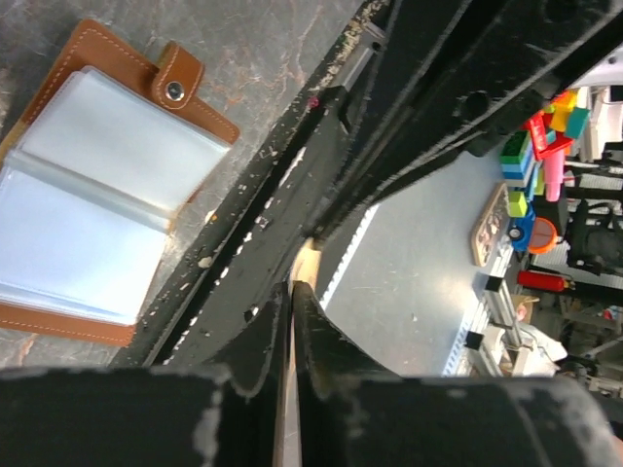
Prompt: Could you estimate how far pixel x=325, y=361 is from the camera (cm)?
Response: 8 cm.

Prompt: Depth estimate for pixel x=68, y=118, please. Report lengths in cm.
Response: 19 cm.

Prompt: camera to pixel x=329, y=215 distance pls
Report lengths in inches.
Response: 6 in.

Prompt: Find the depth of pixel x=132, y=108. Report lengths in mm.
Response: 197 mm.

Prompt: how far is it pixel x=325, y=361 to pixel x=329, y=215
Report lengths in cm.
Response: 9 cm.

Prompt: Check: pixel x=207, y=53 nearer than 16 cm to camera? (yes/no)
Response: No.

